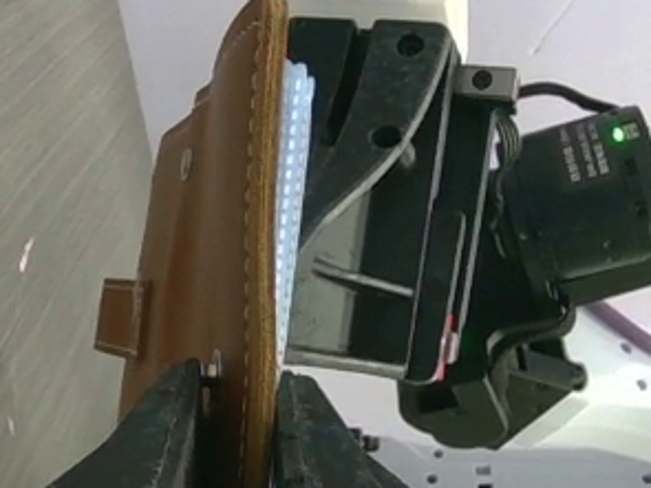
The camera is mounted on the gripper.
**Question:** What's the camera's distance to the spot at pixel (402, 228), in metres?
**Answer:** Its depth is about 0.268 m.

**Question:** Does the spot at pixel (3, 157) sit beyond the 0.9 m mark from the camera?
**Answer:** No.

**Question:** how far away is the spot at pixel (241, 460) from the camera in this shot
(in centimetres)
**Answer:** 12.0 cm, roughly.

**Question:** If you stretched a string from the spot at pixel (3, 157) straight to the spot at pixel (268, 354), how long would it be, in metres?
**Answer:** It's about 0.370 m.

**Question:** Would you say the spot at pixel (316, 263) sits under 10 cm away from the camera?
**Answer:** No.

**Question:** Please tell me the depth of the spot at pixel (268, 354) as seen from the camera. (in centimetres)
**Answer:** The spot at pixel (268, 354) sits about 12.4 cm away.

